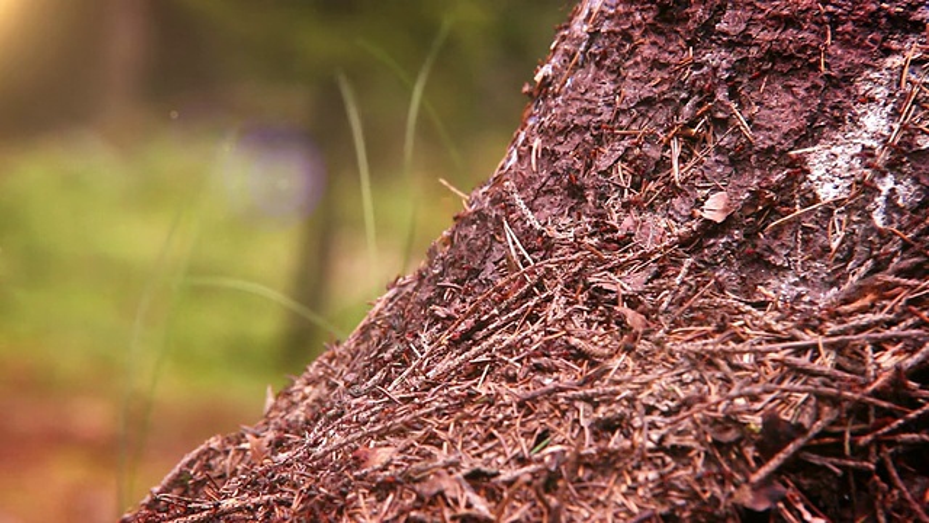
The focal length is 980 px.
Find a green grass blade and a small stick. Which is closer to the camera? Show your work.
Green grass blade: at (362, 169), depth ≈ 66.3 cm
Small stick: at (791, 449), depth ≈ 39.6 cm
Compare the depths: 39.6 < 66.3
Closer to the camera: small stick
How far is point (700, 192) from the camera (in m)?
0.464
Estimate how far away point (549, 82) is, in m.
0.527
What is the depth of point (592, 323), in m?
0.452
